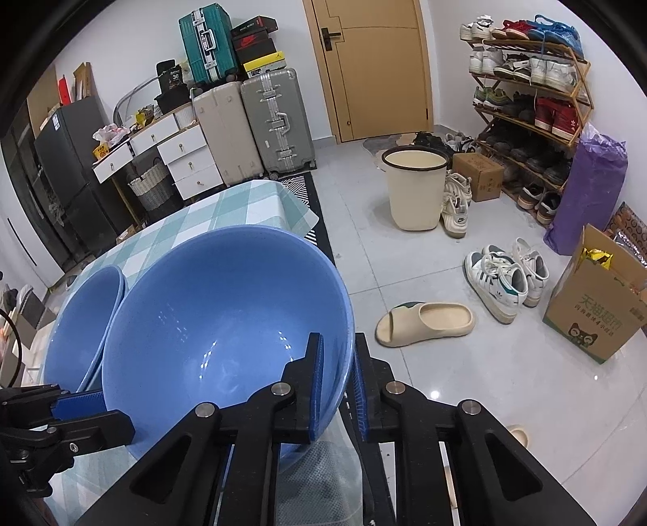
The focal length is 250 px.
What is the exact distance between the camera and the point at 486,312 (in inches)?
25.71

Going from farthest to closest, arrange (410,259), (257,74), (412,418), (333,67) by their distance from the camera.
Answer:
(333,67)
(257,74)
(410,259)
(412,418)

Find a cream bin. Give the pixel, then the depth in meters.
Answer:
(414, 187), 0.800 meters

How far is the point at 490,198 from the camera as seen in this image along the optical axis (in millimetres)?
1030

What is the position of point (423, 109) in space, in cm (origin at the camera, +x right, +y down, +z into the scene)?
(80.1, -155.1, 175.8)

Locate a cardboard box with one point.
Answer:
(595, 319)

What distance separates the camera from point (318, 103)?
1.636 meters

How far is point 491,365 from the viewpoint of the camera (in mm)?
548

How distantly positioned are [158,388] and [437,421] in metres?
0.181

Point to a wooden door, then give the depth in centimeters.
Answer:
(380, 68), 145.0 centimeters

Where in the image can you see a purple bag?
(586, 194)

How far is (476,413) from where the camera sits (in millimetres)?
58

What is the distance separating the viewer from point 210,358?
0.174 meters

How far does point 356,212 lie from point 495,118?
1.055 meters

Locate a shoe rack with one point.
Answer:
(530, 89)

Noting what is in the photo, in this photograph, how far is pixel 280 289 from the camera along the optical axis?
0.175 m

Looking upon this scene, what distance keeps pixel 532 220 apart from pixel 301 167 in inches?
55.86

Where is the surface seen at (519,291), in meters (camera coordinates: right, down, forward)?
(0.514, 0.033, 0.555)

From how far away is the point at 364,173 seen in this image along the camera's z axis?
140.2 cm

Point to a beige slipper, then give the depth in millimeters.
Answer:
(425, 323), 607 millimeters

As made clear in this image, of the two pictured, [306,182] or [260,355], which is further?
[306,182]

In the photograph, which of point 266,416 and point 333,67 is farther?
point 333,67

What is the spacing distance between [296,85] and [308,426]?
1.610 metres
